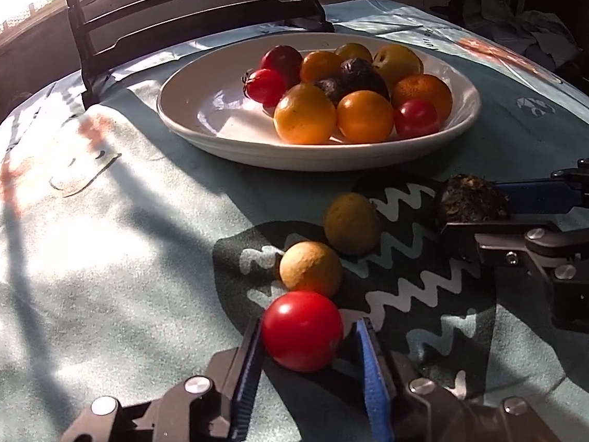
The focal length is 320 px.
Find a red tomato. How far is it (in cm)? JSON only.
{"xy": [301, 323], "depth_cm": 10.8}
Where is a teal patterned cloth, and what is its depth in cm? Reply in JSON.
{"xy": [47, 303], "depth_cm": 13.5}
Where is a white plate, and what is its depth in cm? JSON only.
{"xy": [203, 104], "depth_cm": 24.1}
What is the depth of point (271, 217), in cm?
16.8
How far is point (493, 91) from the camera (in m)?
0.251
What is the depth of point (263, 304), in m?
0.140
